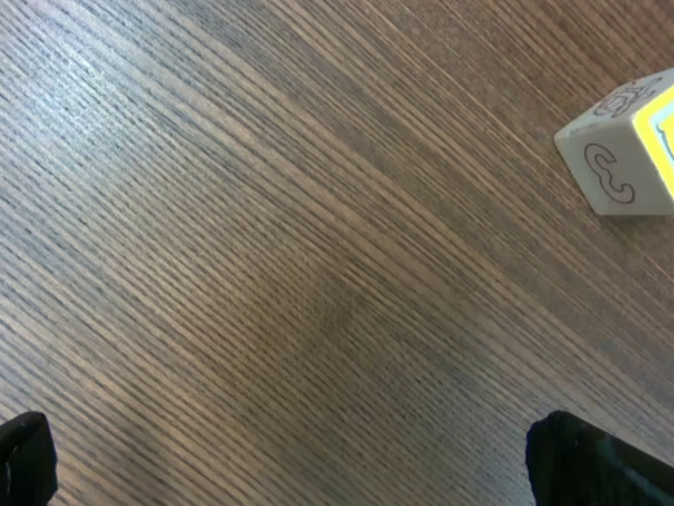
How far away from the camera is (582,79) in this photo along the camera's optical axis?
0.527 ft

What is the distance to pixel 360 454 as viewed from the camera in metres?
0.15

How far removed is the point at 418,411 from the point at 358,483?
0.03 m

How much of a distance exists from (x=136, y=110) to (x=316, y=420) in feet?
0.34

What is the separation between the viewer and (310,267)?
14.6 cm

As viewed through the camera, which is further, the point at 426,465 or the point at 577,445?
the point at 426,465

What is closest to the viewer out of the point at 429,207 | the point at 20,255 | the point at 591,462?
the point at 591,462

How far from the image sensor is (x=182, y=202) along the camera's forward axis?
137 mm

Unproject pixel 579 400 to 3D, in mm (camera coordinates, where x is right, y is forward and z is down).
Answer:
(78, 167, 48)

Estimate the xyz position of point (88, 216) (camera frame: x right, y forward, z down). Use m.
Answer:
(-0.068, 0.132, -0.010)

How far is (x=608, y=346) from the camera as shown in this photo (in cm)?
16.8

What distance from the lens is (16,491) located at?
0.08 metres

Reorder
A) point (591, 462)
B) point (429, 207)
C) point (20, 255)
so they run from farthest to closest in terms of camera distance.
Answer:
point (429, 207) → point (20, 255) → point (591, 462)

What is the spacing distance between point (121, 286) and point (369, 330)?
0.07 meters

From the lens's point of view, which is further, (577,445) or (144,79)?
(144,79)

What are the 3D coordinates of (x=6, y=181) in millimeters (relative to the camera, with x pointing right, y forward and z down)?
(-88, 127, -19)

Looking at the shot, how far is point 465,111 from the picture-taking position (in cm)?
15.3

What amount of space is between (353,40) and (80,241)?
95 millimetres

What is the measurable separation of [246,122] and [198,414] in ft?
0.28

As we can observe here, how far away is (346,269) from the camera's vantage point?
148 millimetres

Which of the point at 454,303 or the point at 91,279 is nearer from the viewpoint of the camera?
the point at 91,279

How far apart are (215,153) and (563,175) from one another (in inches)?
4.21

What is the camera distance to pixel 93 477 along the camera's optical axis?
0.14 m
